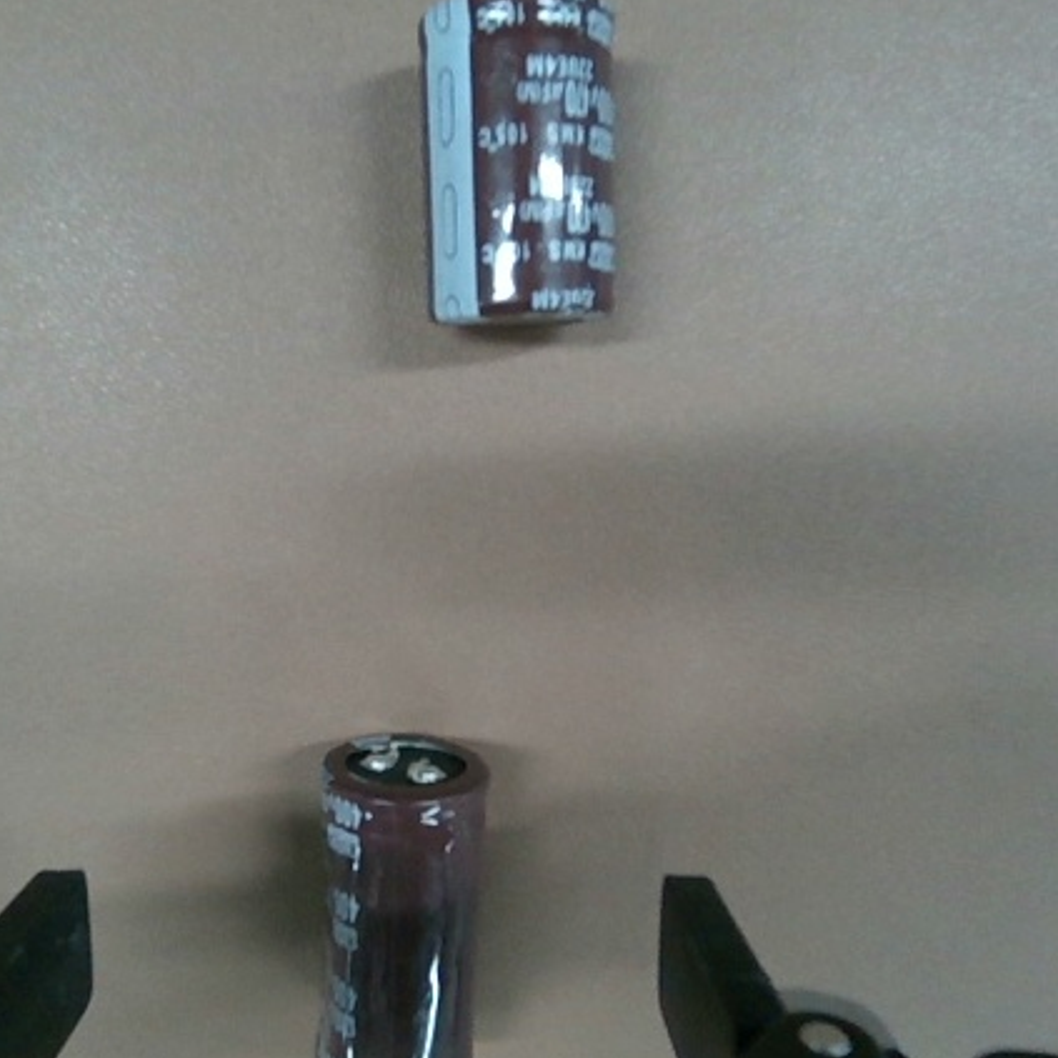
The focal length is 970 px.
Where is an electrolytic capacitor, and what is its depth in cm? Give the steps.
Location: (398, 929)
Endpoints: (328, 927), (473, 930)
Size in the image = √((473 - 328)² + (930 - 927)²) = 145 px
Actual size ≈ 2.5 cm
Depth = focal length · actual size / size in the image = 970 · 2.5 / 145 = 16.7 cm
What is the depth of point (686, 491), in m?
0.176
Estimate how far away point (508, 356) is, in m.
0.172
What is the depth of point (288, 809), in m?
0.185
